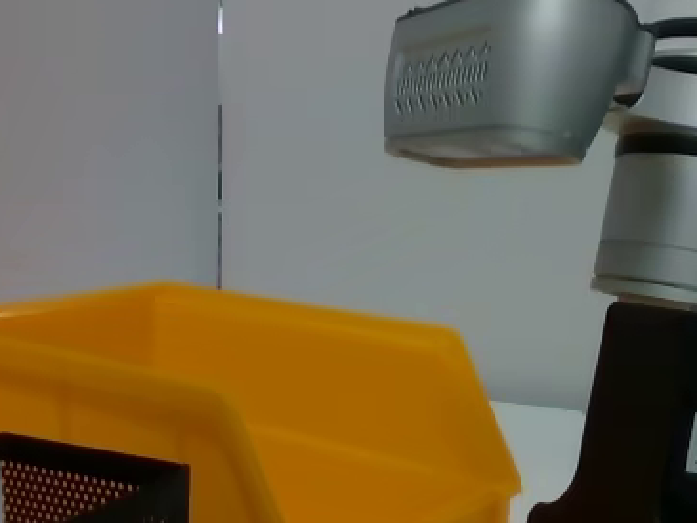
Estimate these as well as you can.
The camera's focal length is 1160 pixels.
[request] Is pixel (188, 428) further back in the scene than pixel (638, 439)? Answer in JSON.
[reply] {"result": true}
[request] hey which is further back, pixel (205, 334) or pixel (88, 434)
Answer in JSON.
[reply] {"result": "pixel (205, 334)"}
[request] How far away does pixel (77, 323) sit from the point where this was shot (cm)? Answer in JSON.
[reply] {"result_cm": 54.4}
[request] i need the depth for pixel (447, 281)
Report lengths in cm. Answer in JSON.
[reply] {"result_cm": 86.6}
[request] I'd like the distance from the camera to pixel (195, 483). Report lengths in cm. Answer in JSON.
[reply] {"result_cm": 39.8}
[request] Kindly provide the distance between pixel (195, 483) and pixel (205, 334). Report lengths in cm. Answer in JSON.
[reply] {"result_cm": 17.1}
